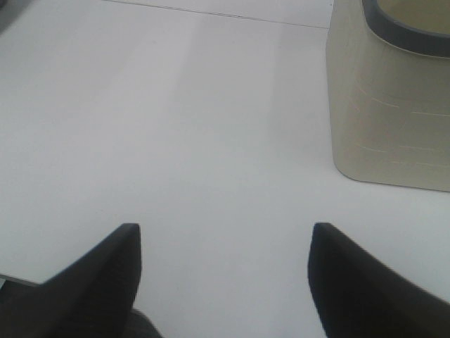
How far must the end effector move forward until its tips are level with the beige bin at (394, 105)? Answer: 22.2 centimetres along the approach axis.
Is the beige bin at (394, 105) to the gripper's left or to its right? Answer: Looks like right.
